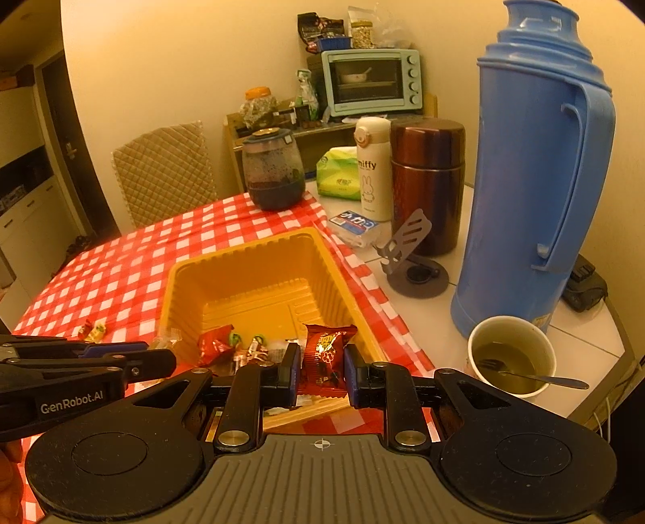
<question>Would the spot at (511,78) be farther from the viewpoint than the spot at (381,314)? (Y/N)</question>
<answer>N</answer>
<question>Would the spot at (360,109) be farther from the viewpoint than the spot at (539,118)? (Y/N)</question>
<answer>Y</answer>
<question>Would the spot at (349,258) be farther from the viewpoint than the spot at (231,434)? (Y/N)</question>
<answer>Y</answer>
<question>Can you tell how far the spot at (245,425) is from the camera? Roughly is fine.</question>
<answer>~6 cm</answer>
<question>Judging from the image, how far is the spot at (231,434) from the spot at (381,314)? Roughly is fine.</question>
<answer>~32 cm</answer>
